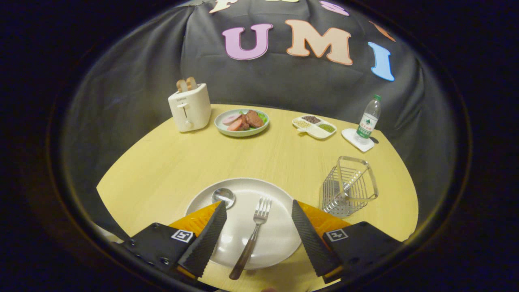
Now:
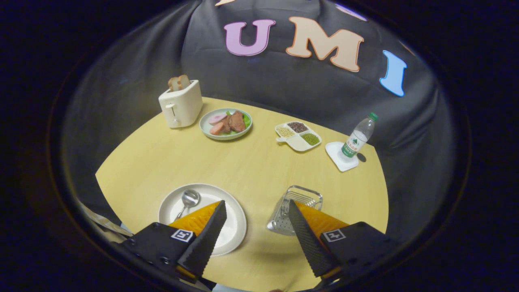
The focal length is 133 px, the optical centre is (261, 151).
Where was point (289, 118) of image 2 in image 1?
[300, 114]
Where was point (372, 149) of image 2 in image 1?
[379, 133]
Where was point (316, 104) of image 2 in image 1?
[320, 99]
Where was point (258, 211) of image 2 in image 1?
[304, 196]
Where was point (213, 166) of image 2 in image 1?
[241, 161]
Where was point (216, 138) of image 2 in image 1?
[236, 135]
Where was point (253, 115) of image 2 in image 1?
[266, 113]
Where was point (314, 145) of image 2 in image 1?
[332, 132]
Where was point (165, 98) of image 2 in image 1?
[176, 98]
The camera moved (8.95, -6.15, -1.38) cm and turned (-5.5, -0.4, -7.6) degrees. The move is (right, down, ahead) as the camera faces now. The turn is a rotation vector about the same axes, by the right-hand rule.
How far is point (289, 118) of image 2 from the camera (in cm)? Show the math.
Same point in image 1: (300, 114)
Lens distortion: too large to triangulate
Depth by eye ~ 60.1 cm
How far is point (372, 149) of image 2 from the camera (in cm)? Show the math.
Same point in image 1: (379, 133)
Lens distortion: too large to triangulate
Depth by eye ~ 46.3 cm
